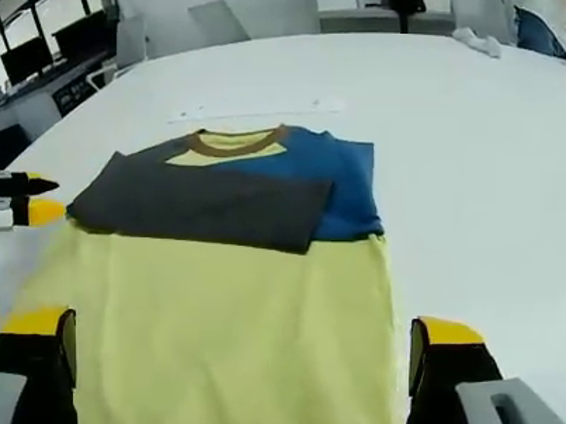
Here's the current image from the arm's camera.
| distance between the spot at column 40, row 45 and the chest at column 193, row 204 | 121 inches |
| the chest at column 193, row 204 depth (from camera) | 12 inches |
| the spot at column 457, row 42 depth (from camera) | 28 inches |
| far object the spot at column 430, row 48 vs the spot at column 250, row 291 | the spot at column 430, row 48 |
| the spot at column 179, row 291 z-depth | 9 inches |
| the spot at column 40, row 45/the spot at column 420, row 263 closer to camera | the spot at column 420, row 263 |
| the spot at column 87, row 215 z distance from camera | 12 inches |
